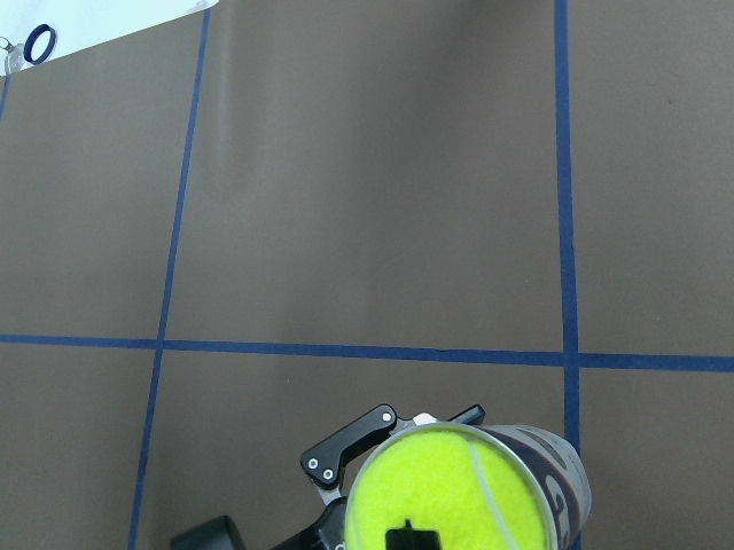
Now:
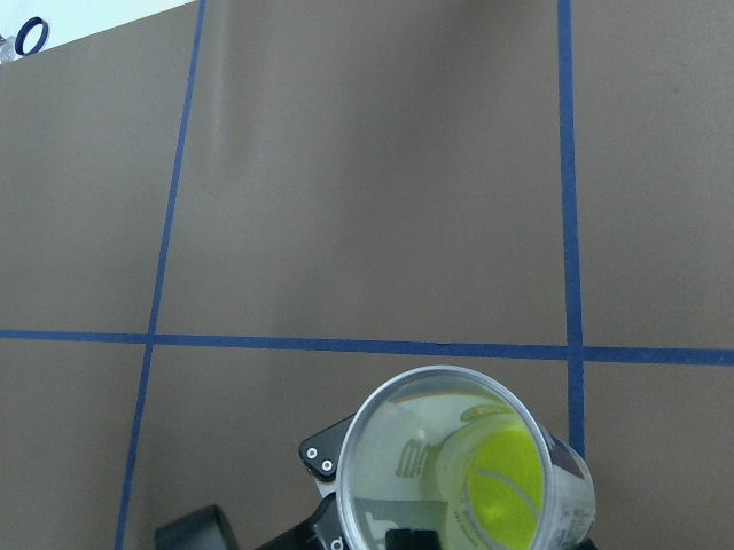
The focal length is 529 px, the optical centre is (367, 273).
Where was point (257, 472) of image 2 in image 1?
[264, 474]
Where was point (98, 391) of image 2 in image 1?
[109, 395]
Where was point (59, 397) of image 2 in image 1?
[72, 400]
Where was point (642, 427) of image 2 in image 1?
[636, 432]
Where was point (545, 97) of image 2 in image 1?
[542, 108]
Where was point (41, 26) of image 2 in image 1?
[49, 33]
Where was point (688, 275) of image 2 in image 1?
[681, 283]
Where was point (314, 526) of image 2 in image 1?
[319, 531]
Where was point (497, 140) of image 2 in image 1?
[495, 150]
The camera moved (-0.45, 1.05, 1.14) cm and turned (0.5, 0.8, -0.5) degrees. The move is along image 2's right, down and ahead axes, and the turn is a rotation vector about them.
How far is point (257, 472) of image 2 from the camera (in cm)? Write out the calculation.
Match in image 1: (264, 474)
Lens distortion: small
Without the rotation = (264, 474) rotated by (-0.5, -0.8, 0.5) degrees = (254, 479)
Parallax in y = 479 - 472 = 7 px, too small to triangulate
Depth by eye: about 44.8 cm
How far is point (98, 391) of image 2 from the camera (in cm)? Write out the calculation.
Match in image 1: (109, 395)
Lens distortion: small
Without the rotation = (109, 395) rotated by (-0.5, -0.8, 0.5) degrees = (98, 398)
Parallax in y = 398 - 391 = 7 px, too small to triangulate
Depth by eye: about 55.0 cm
